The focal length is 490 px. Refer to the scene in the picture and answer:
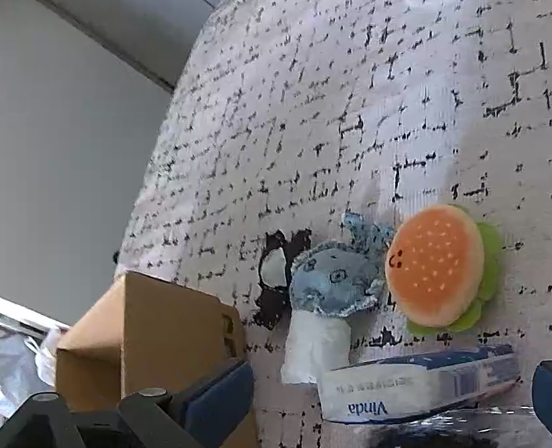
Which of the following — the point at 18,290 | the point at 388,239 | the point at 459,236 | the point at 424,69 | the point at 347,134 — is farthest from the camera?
the point at 18,290

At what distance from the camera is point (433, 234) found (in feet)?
0.716

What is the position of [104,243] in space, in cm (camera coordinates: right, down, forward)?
(-55.6, 5.7, 152.2)

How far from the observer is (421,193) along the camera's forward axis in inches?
10.75

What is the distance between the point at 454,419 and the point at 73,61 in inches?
66.24

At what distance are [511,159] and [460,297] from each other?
3.31 inches

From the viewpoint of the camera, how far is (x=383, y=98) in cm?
33.4

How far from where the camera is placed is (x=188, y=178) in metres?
0.537

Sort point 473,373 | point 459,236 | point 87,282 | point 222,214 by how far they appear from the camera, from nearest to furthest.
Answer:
1. point 473,373
2. point 459,236
3. point 222,214
4. point 87,282

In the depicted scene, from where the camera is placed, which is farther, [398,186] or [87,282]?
[87,282]

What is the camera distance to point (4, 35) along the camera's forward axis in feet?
4.433

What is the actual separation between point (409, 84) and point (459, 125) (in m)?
0.063

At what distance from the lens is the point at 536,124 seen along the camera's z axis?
0.229 m

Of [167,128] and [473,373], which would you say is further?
[167,128]

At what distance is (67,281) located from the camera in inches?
55.61

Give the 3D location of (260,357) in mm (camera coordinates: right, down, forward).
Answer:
(-13, 91, 334)

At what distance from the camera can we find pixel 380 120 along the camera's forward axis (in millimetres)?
324

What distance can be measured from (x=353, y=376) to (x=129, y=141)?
162.1 centimetres

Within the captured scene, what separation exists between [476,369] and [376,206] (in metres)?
0.145

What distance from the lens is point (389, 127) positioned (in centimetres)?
31.3

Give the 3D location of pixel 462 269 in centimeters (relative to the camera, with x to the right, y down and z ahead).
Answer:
(8.0, 2.0, 20.3)

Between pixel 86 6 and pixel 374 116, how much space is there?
4.940 feet

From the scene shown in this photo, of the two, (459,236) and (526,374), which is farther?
(459,236)
